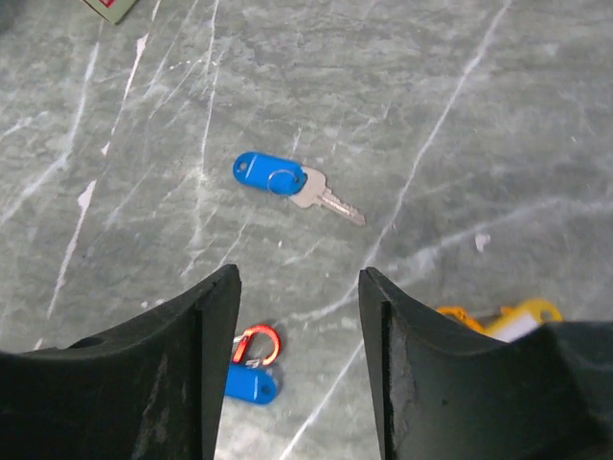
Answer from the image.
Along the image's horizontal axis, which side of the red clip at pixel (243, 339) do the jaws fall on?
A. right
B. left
A
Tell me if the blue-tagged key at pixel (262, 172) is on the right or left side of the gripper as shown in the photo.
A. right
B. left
B
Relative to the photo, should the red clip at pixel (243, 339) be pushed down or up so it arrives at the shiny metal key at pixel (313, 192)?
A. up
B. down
A
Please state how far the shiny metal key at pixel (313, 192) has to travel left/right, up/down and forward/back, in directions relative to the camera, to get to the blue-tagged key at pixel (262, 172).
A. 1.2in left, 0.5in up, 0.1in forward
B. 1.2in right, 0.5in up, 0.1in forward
A
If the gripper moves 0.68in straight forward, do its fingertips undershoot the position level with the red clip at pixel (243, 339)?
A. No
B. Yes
A
